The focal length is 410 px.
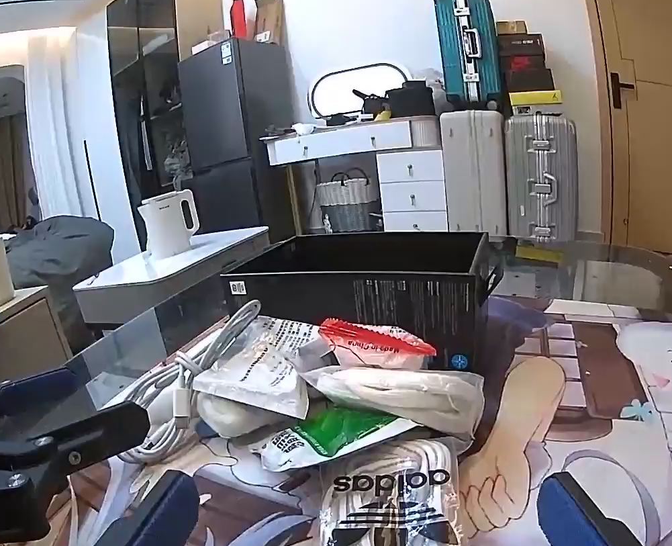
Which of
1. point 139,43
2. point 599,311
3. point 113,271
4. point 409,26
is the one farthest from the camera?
point 139,43

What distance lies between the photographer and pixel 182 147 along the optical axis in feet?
8.725

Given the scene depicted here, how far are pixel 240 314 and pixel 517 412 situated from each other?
0.565 ft

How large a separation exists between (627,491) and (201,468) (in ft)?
0.722

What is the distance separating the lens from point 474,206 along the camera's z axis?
191.5 centimetres

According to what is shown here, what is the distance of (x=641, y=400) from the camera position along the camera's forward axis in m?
0.192

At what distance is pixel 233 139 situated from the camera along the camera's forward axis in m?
2.335

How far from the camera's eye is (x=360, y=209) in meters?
2.245

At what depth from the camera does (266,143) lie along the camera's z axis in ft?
7.616

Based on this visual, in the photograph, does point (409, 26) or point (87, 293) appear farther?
point (409, 26)

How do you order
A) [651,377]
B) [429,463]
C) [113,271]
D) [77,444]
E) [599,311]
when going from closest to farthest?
[77,444], [429,463], [651,377], [599,311], [113,271]

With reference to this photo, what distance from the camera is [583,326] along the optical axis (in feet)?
0.970

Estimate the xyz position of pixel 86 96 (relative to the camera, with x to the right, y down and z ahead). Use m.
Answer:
(-2.106, -1.622, 2.816)

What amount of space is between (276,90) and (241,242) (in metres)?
1.514

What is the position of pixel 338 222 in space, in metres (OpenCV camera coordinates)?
(0.013, -0.290, 2.363)

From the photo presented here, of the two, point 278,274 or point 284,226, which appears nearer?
point 278,274

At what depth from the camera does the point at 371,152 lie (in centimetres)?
208.6

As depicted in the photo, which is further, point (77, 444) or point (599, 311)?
point (599, 311)

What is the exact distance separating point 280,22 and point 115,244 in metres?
2.173

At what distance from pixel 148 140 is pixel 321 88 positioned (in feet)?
4.273

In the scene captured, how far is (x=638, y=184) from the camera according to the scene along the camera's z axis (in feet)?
6.136

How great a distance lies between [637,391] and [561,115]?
1.937 metres

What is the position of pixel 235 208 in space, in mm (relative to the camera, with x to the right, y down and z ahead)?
(-617, -413, 2484)
